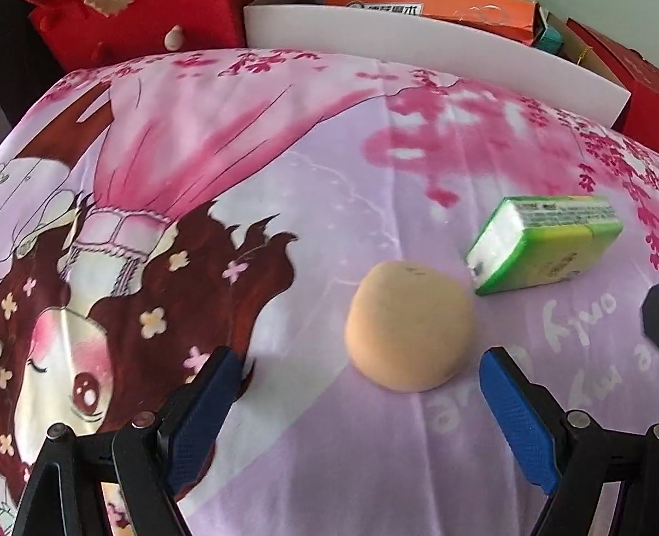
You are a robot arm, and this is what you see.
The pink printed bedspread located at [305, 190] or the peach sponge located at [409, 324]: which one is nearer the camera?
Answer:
peach sponge
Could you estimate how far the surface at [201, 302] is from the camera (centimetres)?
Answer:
13.5
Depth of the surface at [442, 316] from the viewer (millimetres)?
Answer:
116
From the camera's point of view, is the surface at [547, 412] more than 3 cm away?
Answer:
yes
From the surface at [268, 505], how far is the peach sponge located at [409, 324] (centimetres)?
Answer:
8.2
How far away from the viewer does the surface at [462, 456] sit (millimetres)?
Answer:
103
